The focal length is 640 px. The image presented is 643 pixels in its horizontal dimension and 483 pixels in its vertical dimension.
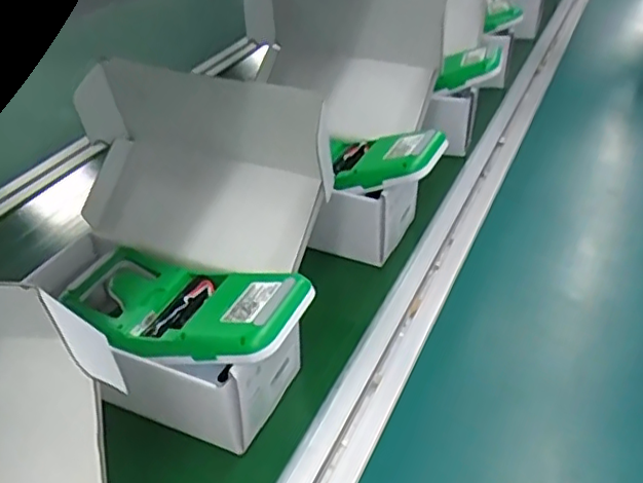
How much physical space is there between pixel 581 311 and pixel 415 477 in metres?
0.218

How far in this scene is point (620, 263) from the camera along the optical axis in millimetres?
605

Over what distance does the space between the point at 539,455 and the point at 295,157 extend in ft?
0.845

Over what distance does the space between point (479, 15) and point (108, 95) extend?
0.468m

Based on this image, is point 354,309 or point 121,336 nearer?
point 121,336

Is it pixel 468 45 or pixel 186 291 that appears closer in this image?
pixel 186 291

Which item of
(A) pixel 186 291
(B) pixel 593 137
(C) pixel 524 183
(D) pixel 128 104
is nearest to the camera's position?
(A) pixel 186 291

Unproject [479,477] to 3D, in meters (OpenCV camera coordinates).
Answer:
(0.099, 0.148, 0.403)

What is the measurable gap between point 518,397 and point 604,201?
0.307 metres

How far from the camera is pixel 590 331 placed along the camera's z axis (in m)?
0.514

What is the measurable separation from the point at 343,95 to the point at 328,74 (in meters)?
0.027

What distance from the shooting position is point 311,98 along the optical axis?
412mm

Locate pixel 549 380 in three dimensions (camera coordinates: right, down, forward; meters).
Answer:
(0.167, 0.102, 0.474)

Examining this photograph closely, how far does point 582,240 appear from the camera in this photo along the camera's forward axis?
60.7 cm

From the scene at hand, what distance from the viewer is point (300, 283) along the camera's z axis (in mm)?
402

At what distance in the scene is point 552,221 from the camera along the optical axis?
0.612m

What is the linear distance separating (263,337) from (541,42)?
2.478 feet

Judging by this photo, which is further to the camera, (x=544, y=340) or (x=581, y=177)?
(x=581, y=177)

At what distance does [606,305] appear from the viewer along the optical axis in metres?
0.534

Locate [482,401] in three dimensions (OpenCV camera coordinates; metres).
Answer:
(0.113, 0.113, 0.455)

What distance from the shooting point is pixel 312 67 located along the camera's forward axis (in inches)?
26.93

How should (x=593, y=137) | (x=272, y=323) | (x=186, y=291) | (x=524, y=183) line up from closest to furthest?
(x=272, y=323)
(x=186, y=291)
(x=524, y=183)
(x=593, y=137)

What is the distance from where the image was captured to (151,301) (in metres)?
0.439
